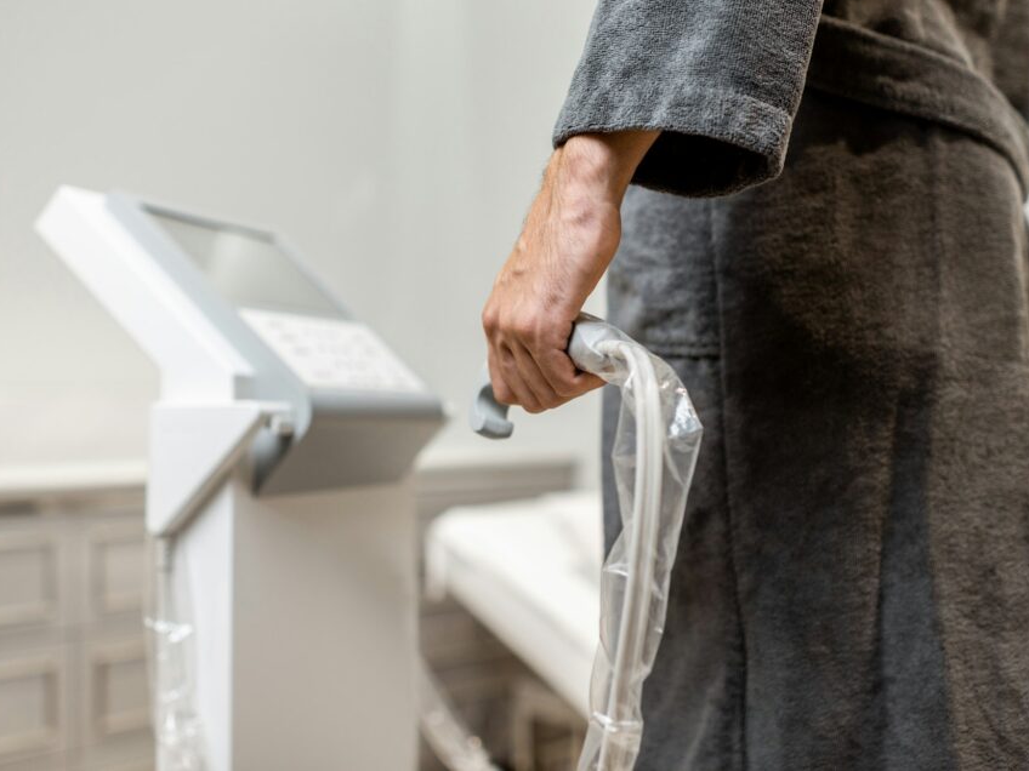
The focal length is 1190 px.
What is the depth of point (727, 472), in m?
0.872
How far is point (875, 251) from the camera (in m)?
0.848
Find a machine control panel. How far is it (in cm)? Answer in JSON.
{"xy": [333, 353], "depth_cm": 120.6}
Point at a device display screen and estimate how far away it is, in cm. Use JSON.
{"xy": [248, 267], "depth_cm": 127.7}
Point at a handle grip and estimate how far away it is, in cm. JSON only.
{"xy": [576, 352], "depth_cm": 75.8}
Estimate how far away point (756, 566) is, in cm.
86.2
